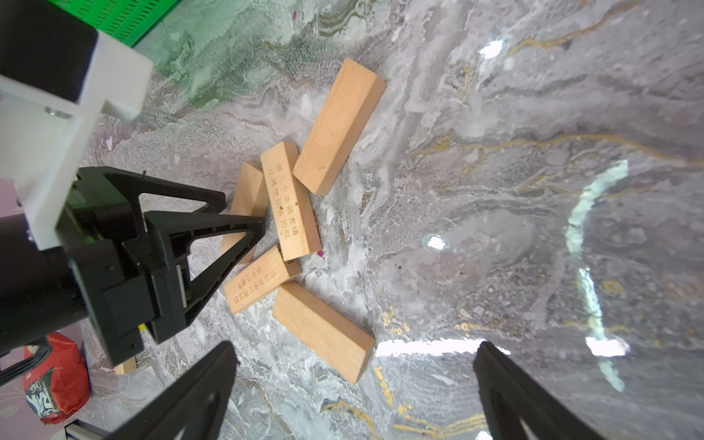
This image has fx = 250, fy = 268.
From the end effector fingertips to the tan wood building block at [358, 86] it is 127 mm.
